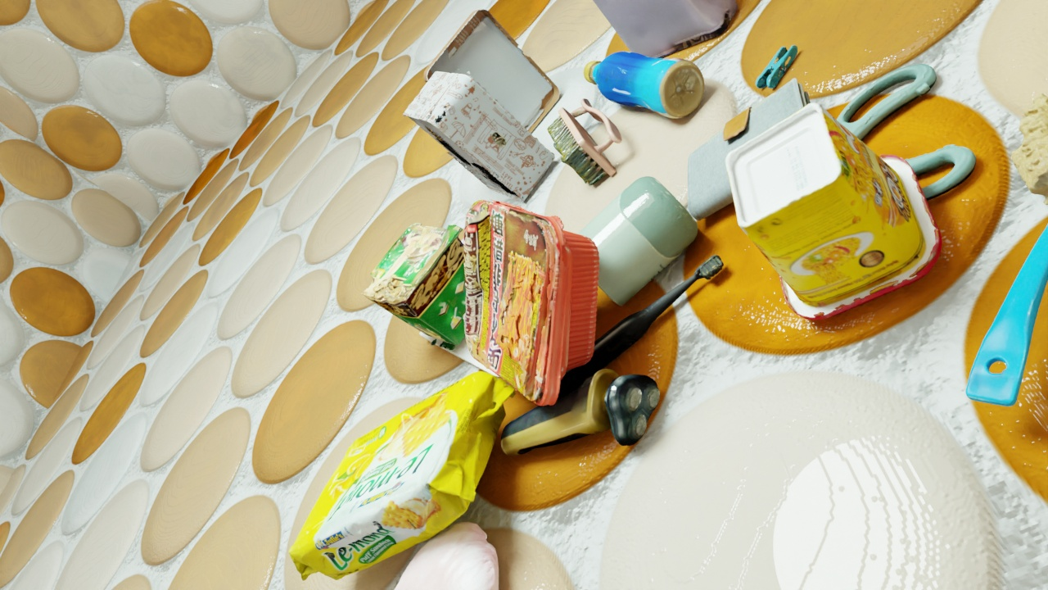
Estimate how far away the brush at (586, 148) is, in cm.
93.5
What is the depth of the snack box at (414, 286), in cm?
88.7
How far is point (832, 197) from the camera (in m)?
0.485
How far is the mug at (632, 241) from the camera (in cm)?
73.7
